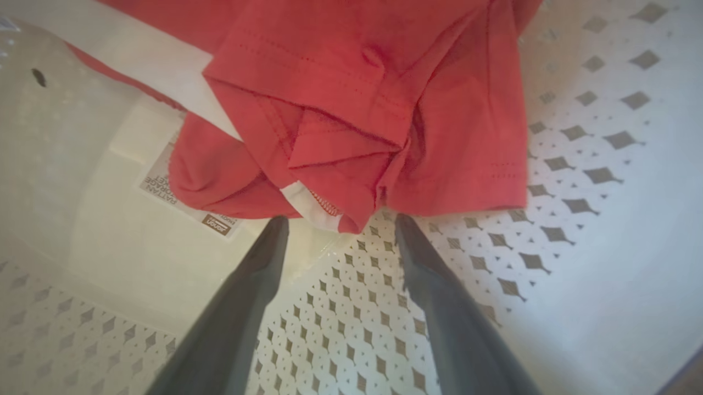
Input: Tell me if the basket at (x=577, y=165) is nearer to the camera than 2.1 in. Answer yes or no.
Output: no
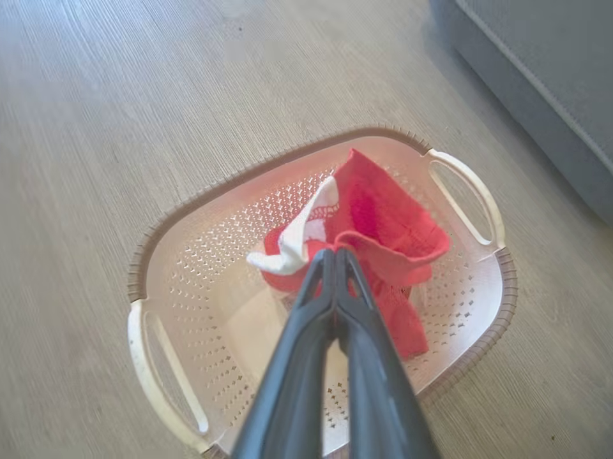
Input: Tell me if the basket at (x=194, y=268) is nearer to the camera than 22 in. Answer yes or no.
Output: yes
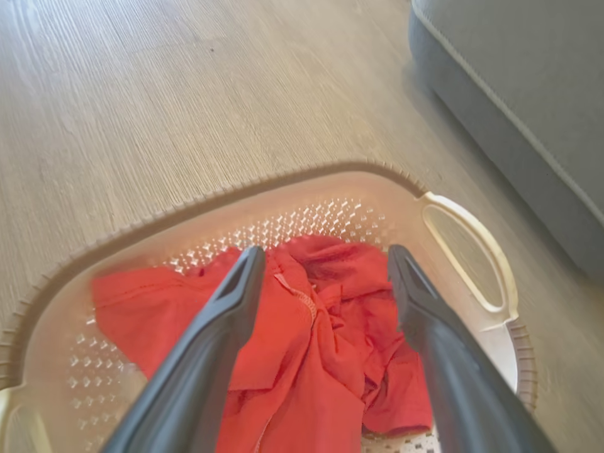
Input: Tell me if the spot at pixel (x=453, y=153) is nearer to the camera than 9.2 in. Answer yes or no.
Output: no
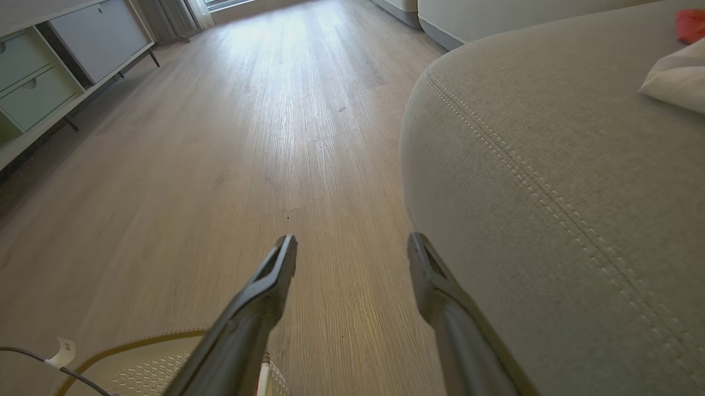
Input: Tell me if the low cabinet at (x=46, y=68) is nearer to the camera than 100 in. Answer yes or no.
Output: yes
